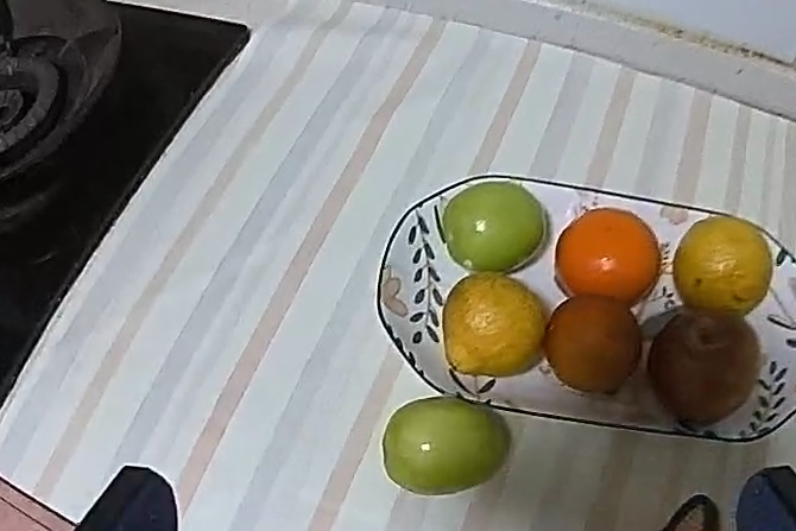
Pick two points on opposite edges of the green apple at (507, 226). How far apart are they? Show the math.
Physical size ~ 6.5 cm
Edge pixels: (440, 226), (549, 226)
Size in the image = 549 - 440 = 109 px
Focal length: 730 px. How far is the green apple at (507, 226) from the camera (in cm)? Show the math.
Depth = focal length * physical size / size in the image = 730 * 6.5 / 109 = 43.5 cm
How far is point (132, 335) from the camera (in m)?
0.435
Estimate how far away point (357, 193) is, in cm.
49.8
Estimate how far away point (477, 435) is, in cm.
36.6
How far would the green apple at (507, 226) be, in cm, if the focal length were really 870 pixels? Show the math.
Depth = focal length * physical size / size in the image = 870 * 6.5 / 109 = 51.9 cm
